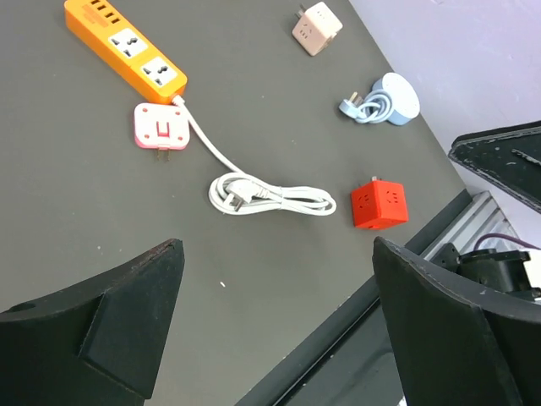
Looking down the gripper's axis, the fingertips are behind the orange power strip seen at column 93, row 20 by 33.9cm.
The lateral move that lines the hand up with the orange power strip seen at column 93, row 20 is 22.3cm left.
